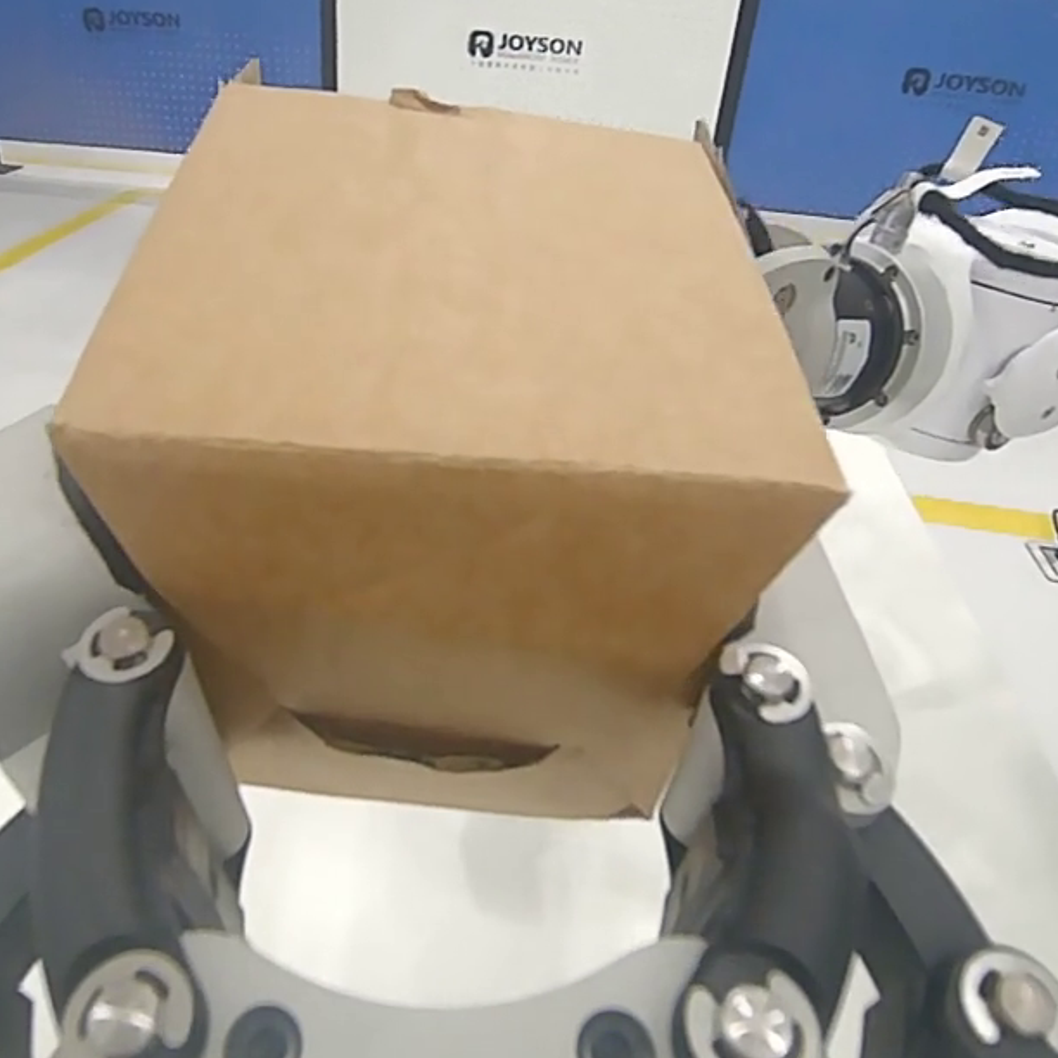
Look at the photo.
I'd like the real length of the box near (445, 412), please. 107 millimeters.
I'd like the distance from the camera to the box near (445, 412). 82 millimeters.
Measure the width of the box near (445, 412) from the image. 76 millimeters.
